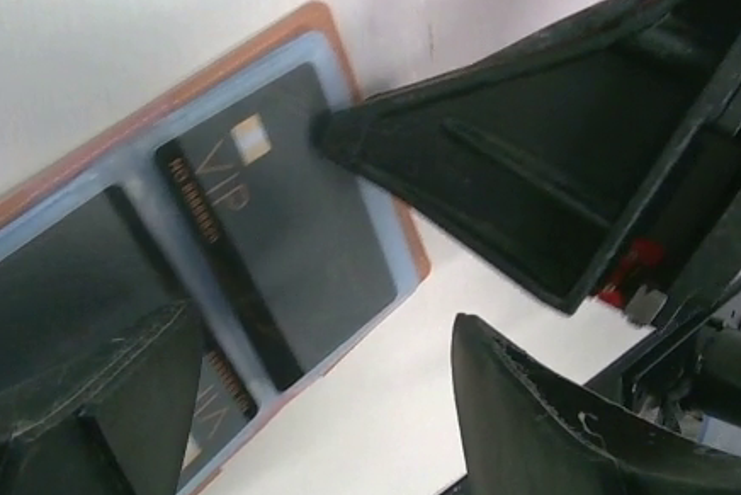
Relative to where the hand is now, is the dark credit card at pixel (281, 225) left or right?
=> Should be left.
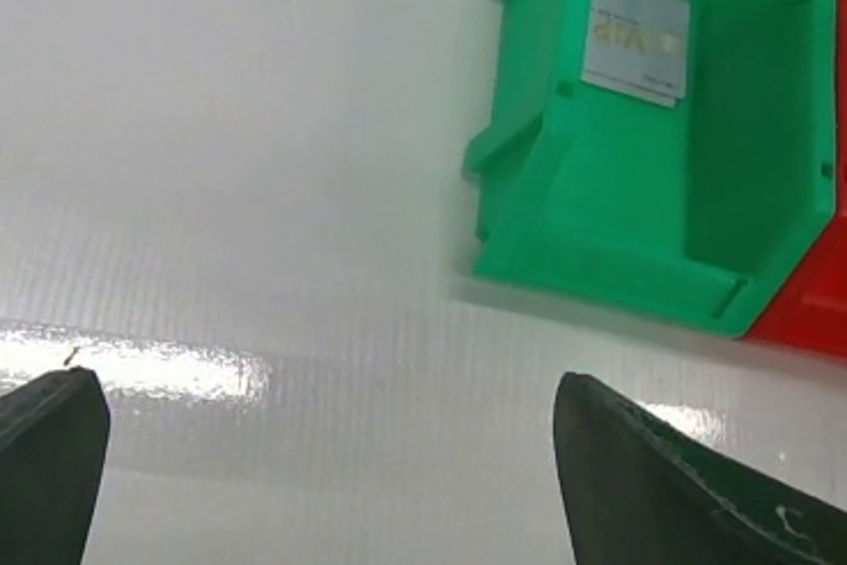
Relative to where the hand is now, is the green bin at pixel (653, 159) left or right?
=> Should be right.
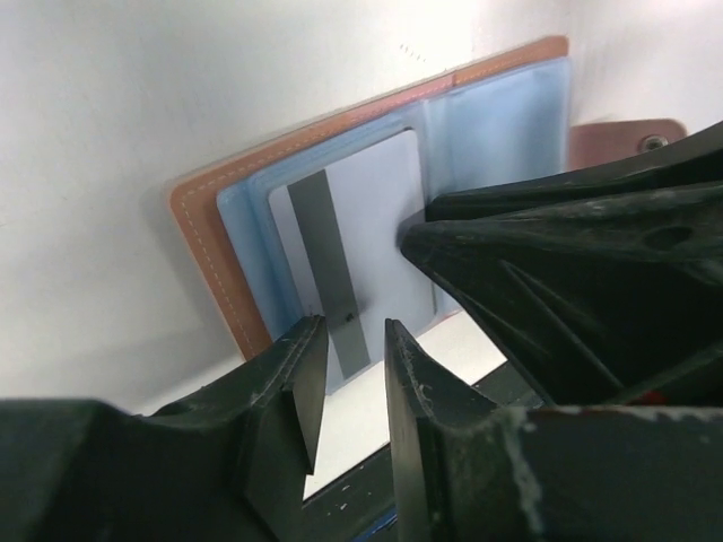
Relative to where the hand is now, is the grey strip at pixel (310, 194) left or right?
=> Should be left.
